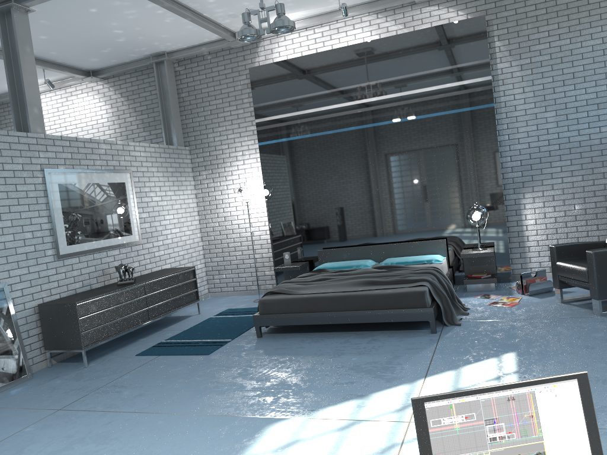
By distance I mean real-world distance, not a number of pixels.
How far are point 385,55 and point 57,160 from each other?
14.5 ft

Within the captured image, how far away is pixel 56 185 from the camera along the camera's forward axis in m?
5.92

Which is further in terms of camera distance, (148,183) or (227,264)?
(227,264)

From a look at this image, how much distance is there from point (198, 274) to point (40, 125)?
348 cm

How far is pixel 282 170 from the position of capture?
792 centimetres

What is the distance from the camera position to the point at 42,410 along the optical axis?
4.23 metres

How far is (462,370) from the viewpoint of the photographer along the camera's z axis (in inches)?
157

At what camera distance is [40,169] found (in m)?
5.75

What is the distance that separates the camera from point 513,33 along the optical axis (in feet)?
22.3

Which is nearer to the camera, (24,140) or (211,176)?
(24,140)

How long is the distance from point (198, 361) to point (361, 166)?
374 cm

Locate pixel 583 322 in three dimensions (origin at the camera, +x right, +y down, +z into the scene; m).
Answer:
(2.56, 0.87, 4.81)

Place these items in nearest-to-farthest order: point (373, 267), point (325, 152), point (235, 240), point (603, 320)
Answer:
point (603, 320), point (373, 267), point (325, 152), point (235, 240)

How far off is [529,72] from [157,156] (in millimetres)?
5249

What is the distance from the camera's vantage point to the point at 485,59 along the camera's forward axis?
681 centimetres

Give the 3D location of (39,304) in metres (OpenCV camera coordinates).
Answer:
(-2.75, 0.81, 5.48)

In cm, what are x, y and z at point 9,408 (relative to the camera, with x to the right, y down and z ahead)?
(-245, 151, 439)

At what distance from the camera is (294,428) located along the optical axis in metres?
3.34

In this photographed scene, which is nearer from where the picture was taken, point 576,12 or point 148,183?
point 576,12

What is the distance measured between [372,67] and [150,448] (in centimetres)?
574

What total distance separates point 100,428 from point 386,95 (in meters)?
5.48

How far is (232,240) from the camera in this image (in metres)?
8.49

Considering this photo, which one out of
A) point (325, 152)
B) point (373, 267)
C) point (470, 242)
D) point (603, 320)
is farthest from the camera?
point (325, 152)
